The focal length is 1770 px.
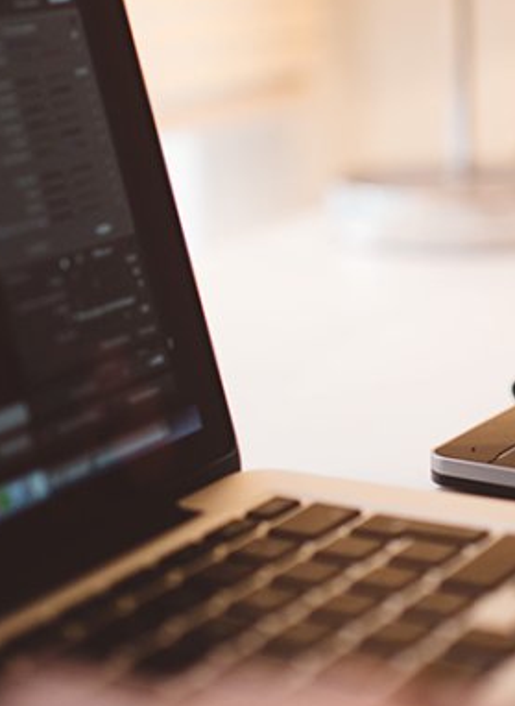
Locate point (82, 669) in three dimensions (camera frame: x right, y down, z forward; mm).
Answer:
(-55, 99, 557)

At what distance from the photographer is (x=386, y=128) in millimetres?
2100

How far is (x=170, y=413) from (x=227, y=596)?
0.13 m

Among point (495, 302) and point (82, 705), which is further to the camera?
point (495, 302)

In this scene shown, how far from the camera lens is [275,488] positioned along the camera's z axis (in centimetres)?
71

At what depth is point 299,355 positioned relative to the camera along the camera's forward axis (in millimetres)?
1130

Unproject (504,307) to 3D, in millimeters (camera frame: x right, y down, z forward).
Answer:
(173, -32, 1228)

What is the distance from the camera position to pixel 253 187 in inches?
79.5

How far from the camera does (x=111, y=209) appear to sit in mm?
705

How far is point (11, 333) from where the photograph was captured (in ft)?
2.11

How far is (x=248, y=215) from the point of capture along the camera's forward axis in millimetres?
2004

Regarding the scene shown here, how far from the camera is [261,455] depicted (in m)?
0.92

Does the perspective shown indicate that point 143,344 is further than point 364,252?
No

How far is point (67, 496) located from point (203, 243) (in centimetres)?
107

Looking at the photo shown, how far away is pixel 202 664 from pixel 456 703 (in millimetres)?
81

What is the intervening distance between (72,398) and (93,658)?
0.43 feet

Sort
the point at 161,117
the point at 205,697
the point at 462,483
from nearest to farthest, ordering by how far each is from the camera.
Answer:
the point at 205,697 < the point at 462,483 < the point at 161,117

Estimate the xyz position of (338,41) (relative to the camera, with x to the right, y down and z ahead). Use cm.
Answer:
(10, -37, 210)

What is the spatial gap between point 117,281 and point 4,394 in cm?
8

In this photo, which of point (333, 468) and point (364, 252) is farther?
point (364, 252)

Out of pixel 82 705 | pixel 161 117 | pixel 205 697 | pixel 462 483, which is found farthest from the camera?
pixel 161 117

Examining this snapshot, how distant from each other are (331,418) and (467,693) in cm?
46

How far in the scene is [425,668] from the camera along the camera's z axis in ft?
1.77
